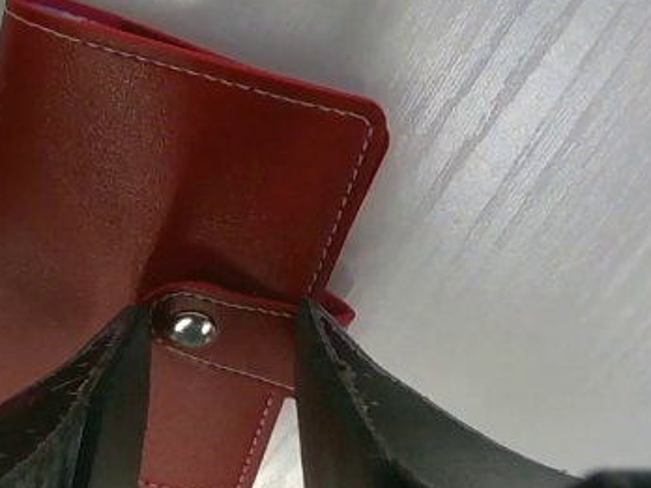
Query: Moving the shiny round metal snap which way, right or left, would make it less off-centre in the picture?
(1) left
(2) right
Result: (2) right
Query: If the shiny round metal snap were slid sideways to the farther side edge of the photo, which edge would it reach, left or right?
(1) right
(2) left
Result: (1) right
